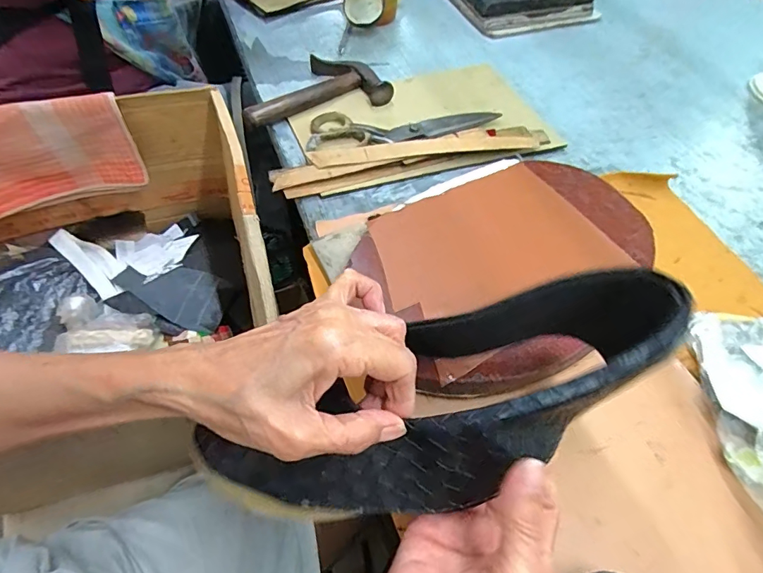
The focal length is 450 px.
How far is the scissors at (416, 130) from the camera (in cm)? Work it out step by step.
Edge pixels: (311, 132), (501, 114)
Real span across the view ≈ 21.9 cm
Apparent span = √((501 − 311)² + (132 − 114)²) = 191 px
Depth = focal length × real span ÷ apparent span = 450 × 21.9 ÷ 191 = 51.6 cm
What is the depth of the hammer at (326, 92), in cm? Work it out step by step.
Edge pixels: (242, 113), (393, 87)
Real span across the view ≈ 18.9 cm
Apparent span = √((393 − 242)² + (113 − 87)²) = 153 px
Depth = focal length × real span ÷ apparent span = 450 × 18.9 ÷ 153 = 55.6 cm
